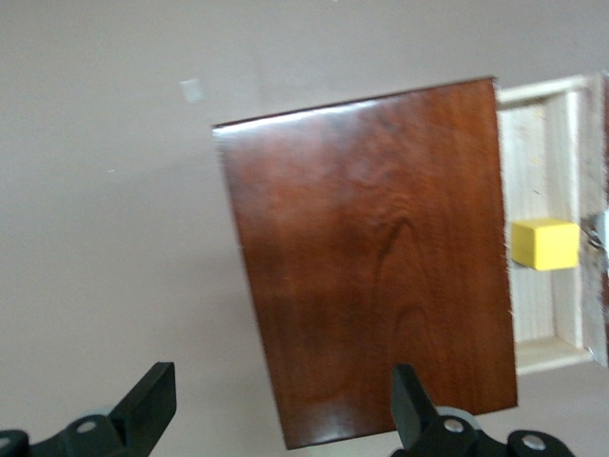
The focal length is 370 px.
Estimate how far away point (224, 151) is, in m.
0.331
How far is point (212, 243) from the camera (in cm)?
56.0
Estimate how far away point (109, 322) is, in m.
0.580
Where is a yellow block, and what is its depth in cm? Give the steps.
Position in the image: (544, 243)
Edge pixels: (545, 218), (545, 269)
Size in pixels = 269 − 218 = 51 px
True size ≈ 6.0 cm
Distance from the camera = focal length × true size / size in pixels = 370 × 6.0 / 51 = 43.5 cm
